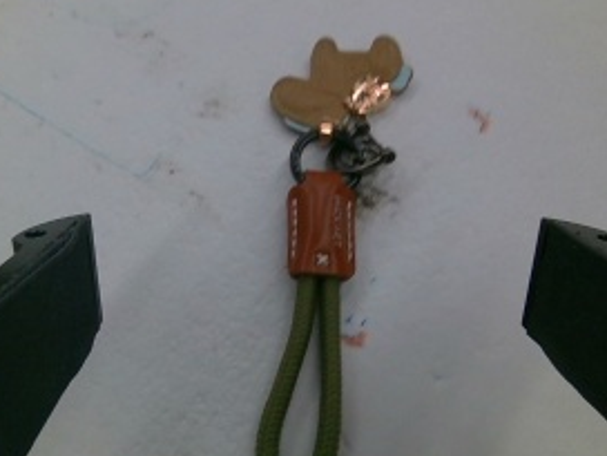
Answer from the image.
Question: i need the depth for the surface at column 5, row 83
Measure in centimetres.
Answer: 22 centimeters

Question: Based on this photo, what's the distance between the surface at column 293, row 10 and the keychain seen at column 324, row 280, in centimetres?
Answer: 13 centimeters

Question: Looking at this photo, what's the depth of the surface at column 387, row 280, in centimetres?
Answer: 17 centimeters

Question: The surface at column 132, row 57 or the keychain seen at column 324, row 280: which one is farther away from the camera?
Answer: The surface at column 132, row 57

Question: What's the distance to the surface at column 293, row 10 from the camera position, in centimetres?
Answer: 22 centimeters

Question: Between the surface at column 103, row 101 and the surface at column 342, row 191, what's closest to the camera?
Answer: The surface at column 342, row 191

